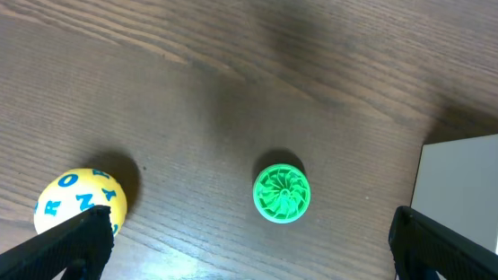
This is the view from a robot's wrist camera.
Is the gripper currently to the right of the yellow ball, so that it must move left?
Answer:
Yes
From the tips of the fingers, how far forward along the approach axis is the green disc?
Answer:
13.3 centimeters
Work out how far the yellow ball is from the camera's viewpoint.
Answer:
21.9 centimeters
is the green disc left of the jaws
Answer:
No
